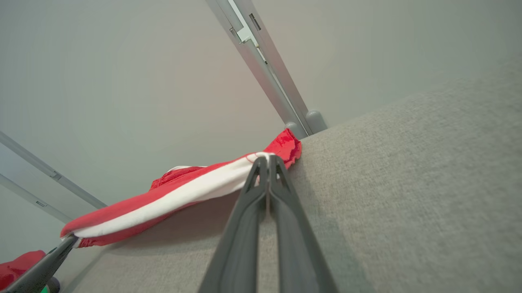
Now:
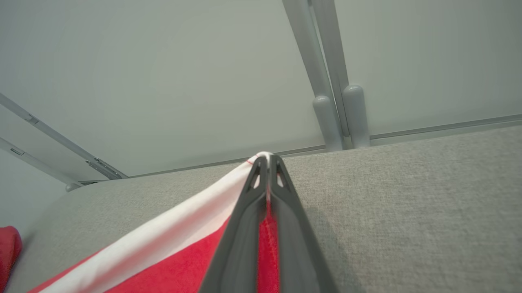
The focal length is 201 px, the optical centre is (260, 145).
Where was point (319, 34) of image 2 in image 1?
[275, 77]
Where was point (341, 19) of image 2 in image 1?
[288, 65]
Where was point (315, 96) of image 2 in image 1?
[285, 123]
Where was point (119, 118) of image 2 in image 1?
[130, 165]
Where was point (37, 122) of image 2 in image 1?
[59, 177]
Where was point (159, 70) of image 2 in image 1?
[162, 120]
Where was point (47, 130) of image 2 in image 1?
[67, 183]
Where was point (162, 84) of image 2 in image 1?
[164, 130]
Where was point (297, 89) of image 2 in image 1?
[269, 120]
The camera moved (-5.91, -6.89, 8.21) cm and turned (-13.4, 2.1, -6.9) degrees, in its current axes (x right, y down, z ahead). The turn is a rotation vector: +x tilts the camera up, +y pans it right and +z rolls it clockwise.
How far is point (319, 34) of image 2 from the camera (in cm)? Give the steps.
Match in image 1: (275, 77)
Lens distortion: small
Without the rotation = (275, 77) rotated by (13.4, -2.1, 6.9) degrees = (281, 22)
Parallax in x = 281 - 319 = -38 px
Pixels from centre = 281 - 260 = 21 px
Depth = (focal length · move right - pixels from centre · move ahead) / parallax = (201 · (-5.91) - 21 · 8.21) / (-38) = (-1187.91 - 172.41) / (-38) = -1360.32 / (-38) = 35.8 cm
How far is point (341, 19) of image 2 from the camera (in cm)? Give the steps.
Match in image 1: (288, 65)
Lens distortion: small
Without the rotation = (288, 65) rotated by (13.4, -2.1, 6.9) degrees = (297, 9)
Parallax in x = 297 - 341 = -44 px
Pixels from centre = 297 - 260 = 37 px
Depth = (focal length · move right - pixels from centre · move ahead) / parallax = (201 · (-5.91) - 37 · 8.21) / (-44) = (-1187.91 - 303.77) / (-44) = -1491.68 / (-44) = 33.9 cm
